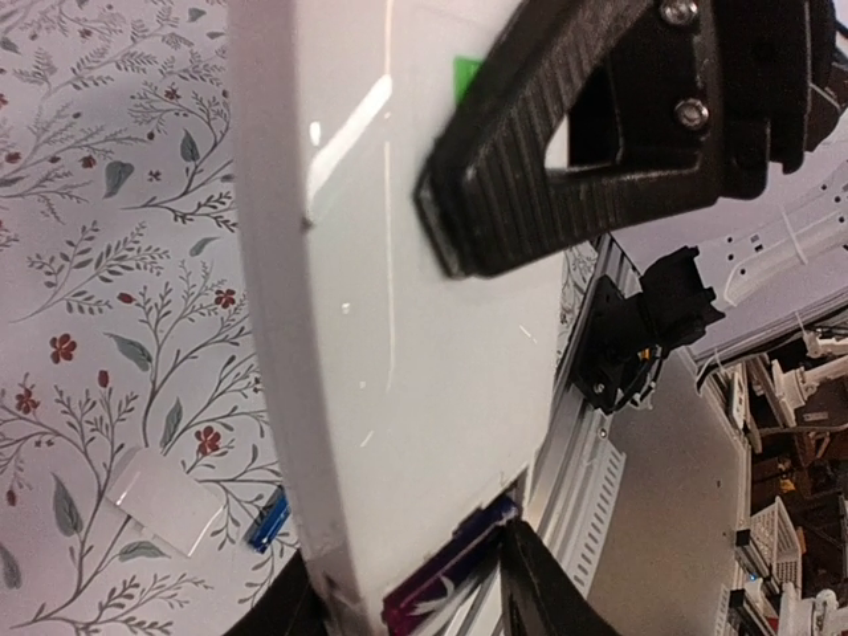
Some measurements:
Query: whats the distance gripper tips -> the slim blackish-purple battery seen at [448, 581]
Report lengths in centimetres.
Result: 1.8
